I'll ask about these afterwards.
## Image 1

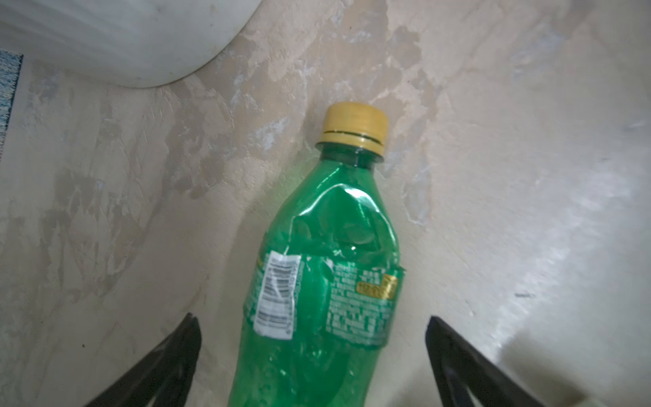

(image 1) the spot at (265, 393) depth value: 9.2 centimeters
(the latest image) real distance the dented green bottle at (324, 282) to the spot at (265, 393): 4.7 centimeters
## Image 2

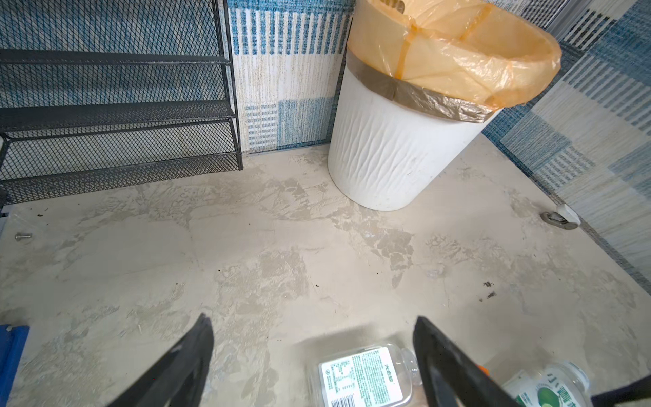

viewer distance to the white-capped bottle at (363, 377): 28.1 centimeters
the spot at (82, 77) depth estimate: 32.8 centimeters
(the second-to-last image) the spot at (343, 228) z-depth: 9.7 centimeters
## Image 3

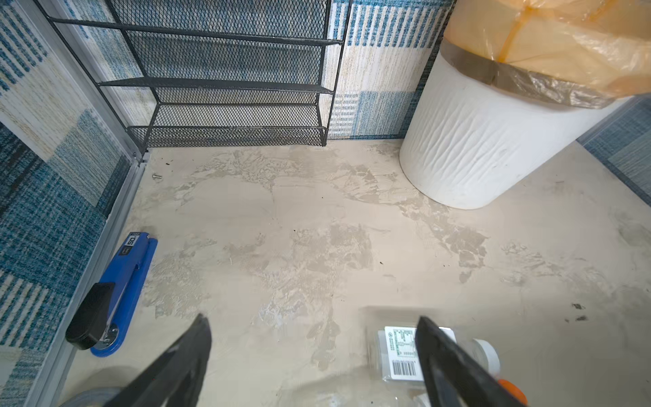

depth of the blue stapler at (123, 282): 30.6 centimeters
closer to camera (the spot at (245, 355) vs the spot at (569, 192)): the spot at (245, 355)
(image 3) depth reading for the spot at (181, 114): 46.5 centimeters
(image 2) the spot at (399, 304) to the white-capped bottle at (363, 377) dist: 13.3 centimeters
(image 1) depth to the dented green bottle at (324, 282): 9.8 centimeters
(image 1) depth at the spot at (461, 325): 11.2 centimeters
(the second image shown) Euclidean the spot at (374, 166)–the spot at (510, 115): 61.7 centimeters
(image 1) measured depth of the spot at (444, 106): 11.1 centimeters
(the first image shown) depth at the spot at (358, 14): 12.0 centimeters
